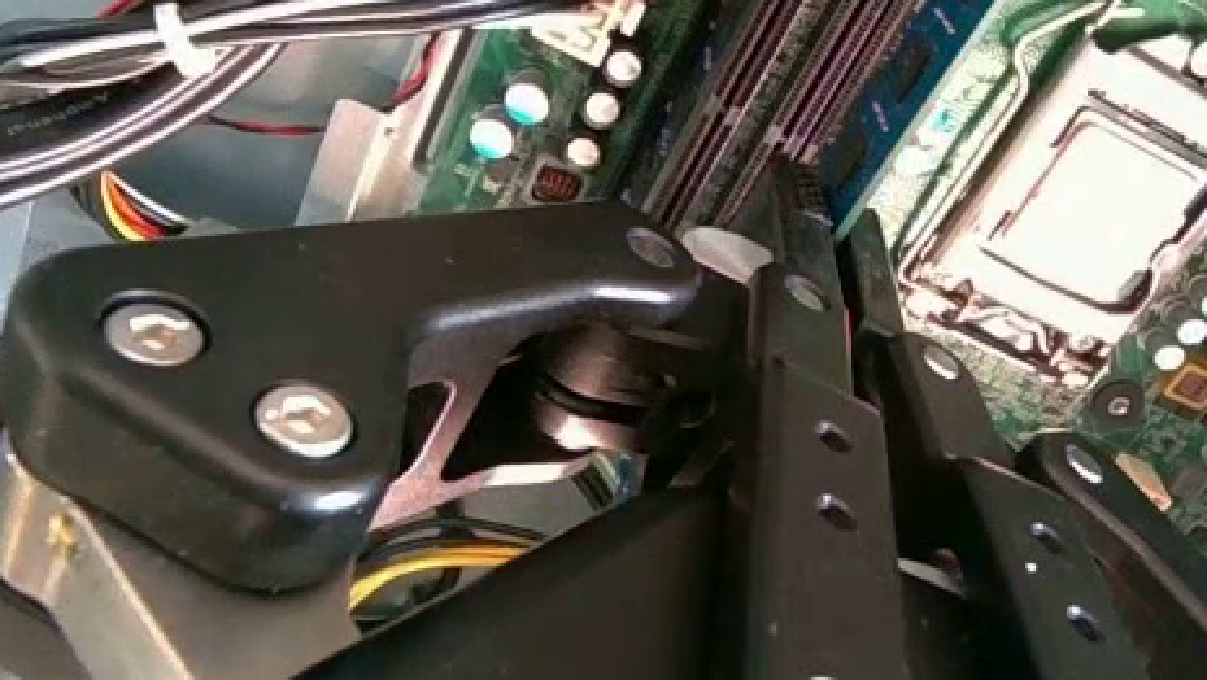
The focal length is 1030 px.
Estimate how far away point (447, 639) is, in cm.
6.8
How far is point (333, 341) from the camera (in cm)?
8.1
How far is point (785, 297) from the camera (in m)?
0.127
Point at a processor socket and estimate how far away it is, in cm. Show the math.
Pixel: (1125, 164)
Endpoints: (977, 341), (1206, 55)
Size in pixels = √((1206 − 977)² + (341 − 55)²) = 366 px
Real size ≈ 7.0 cm
Distance = focal length × real size ÷ size in pixels = 1030 × 7.0 ÷ 366 = 19.7 cm
